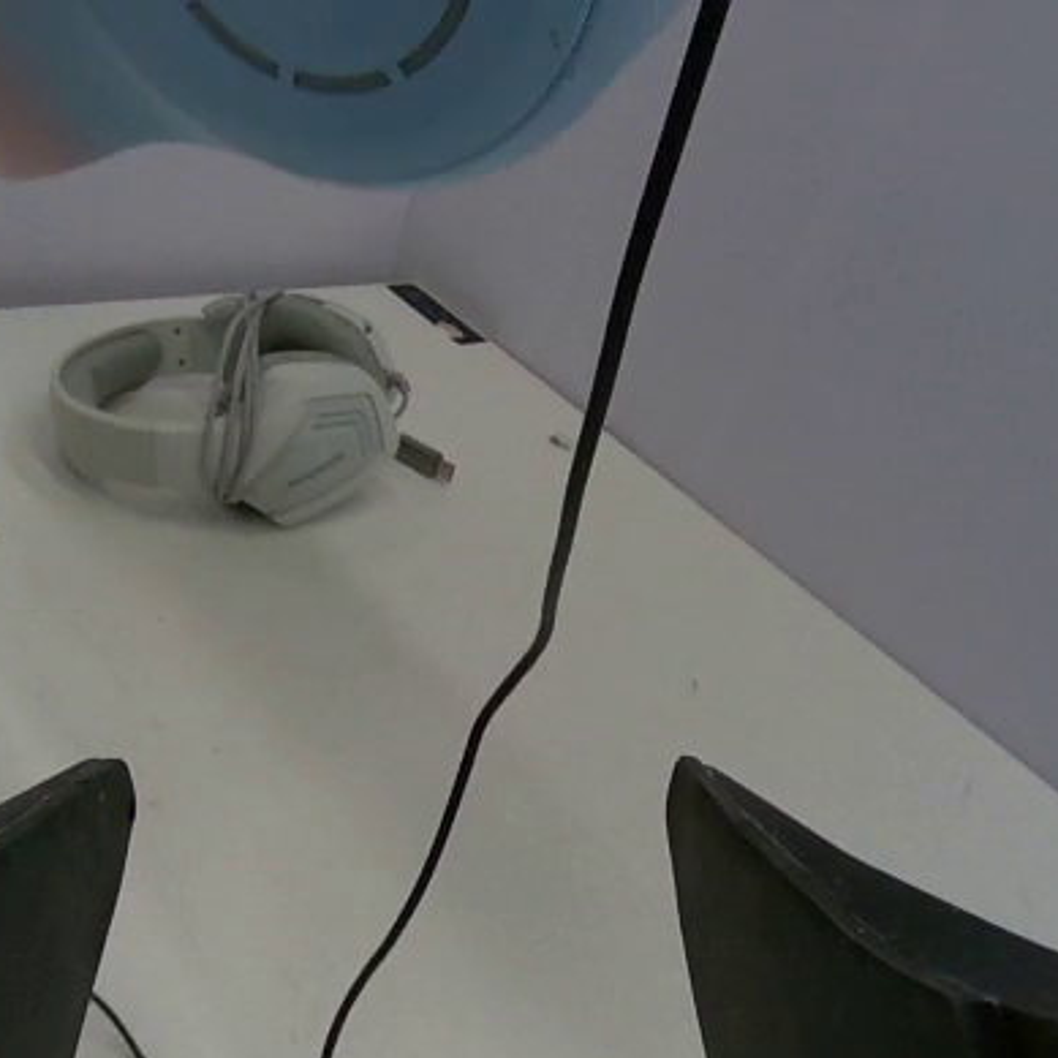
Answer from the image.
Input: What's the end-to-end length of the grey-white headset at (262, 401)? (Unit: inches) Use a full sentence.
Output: Based on the photo, the length of the grey-white headset at (262, 401) is estimated at 8.1 inches.
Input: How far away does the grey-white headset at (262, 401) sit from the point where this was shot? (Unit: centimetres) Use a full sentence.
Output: Along the camera's viewing axis, the grey-white headset at (262, 401) is 59.1 centimetres out.
